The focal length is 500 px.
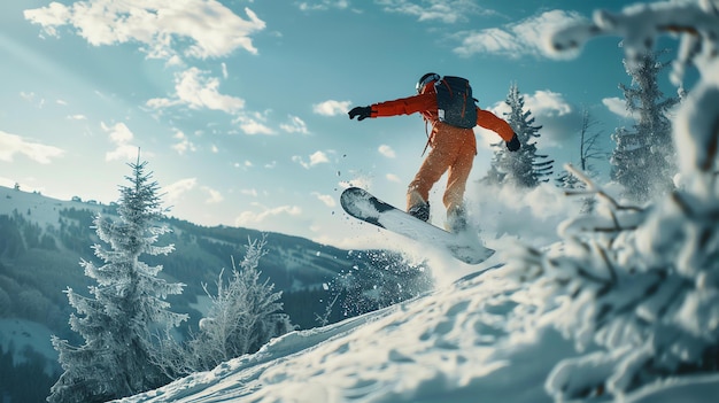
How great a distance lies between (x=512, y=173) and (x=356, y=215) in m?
17.1

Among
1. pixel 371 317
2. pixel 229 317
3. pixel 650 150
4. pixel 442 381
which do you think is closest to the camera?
pixel 442 381

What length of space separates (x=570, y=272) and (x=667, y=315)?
299 millimetres

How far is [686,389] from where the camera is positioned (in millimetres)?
1572

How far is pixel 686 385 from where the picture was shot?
1576mm

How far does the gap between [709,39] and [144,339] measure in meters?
18.4

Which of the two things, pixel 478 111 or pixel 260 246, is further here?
pixel 260 246

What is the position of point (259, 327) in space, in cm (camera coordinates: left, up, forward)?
(344, -432, 1720)

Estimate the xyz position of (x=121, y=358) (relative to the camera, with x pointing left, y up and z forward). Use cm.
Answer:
(801, -529, 1691)

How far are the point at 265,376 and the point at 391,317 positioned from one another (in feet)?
3.36

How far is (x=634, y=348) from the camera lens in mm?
1629

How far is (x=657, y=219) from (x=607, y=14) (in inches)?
22.3

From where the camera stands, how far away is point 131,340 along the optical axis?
17.0 m

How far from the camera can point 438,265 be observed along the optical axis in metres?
7.96

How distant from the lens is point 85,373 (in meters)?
16.6

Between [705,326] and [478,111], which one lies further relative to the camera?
[478,111]

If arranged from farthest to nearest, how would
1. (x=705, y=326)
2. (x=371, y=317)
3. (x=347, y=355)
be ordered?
(x=371, y=317) > (x=347, y=355) > (x=705, y=326)

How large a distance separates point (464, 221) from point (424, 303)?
317 centimetres

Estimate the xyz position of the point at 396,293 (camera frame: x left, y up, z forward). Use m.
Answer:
(-1.73, -4.26, 23.33)

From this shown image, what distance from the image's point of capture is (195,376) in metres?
5.31

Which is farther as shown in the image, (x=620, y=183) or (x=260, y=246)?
(x=620, y=183)

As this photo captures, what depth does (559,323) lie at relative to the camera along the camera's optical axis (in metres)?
1.65

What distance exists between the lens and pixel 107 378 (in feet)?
54.6
